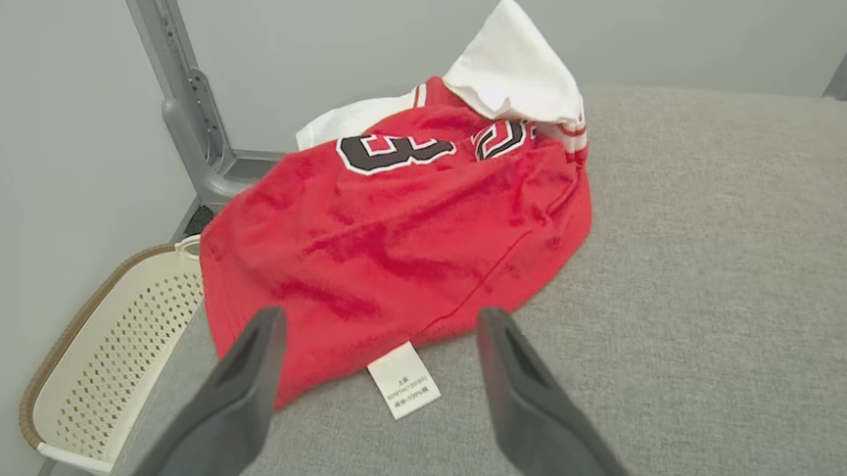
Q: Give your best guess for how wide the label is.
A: About 2.6 centimeters, judging by the image.
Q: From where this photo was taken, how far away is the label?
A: I'd estimate 24.0 centimeters.
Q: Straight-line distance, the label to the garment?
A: Roughly 8.1 centimeters.
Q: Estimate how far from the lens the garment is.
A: It's roughly 26.5 centimeters from the lens.
